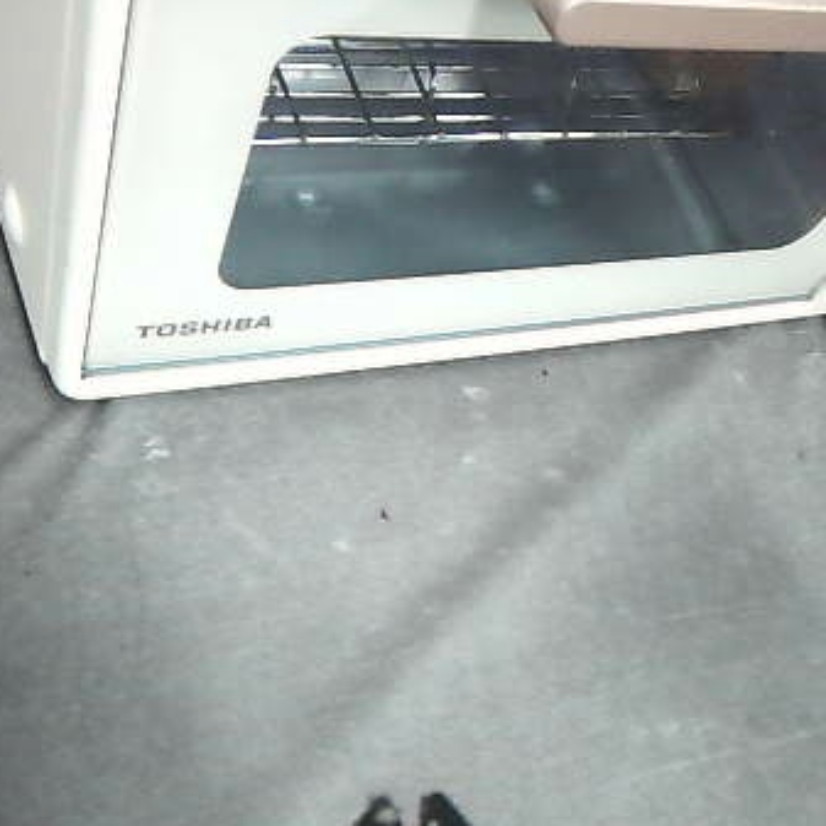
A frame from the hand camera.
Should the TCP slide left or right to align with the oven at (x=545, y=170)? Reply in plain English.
With respect to the fingers, the oven at (x=545, y=170) is located on the right.

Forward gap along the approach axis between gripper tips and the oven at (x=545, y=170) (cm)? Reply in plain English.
Looking down the gripper's axis, the fingertips are behind the oven at (x=545, y=170) by 36.8cm.

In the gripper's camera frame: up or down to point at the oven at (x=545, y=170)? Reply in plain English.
To line up on the oven at (x=545, y=170), the camera view shows the gripper should go up.

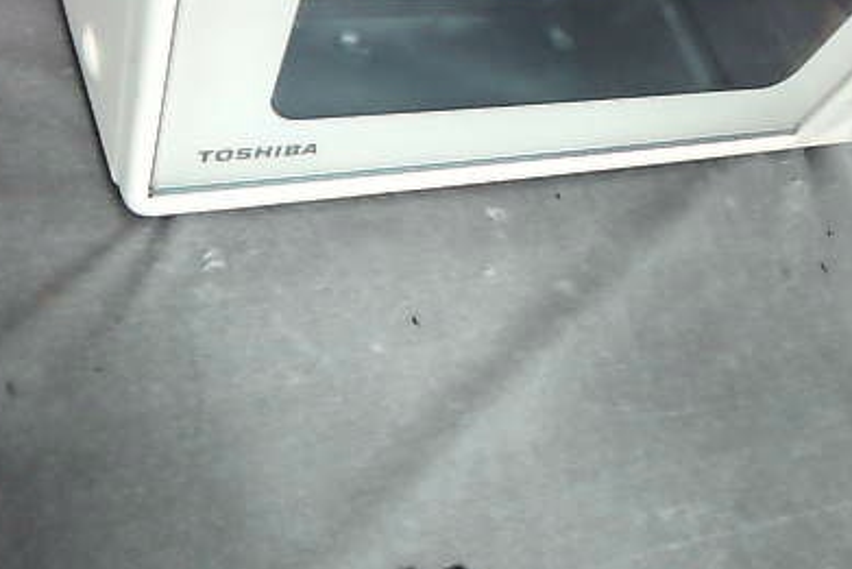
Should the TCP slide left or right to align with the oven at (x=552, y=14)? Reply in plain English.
With respect to the fingers, the oven at (x=552, y=14) is located on the right.

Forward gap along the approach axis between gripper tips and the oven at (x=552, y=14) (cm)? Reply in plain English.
Looking down the gripper's axis, the fingertips are behind the oven at (x=552, y=14) by 36.7cm.

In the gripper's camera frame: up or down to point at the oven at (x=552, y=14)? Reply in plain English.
To line up on the oven at (x=552, y=14), the camera view shows the gripper should go up.

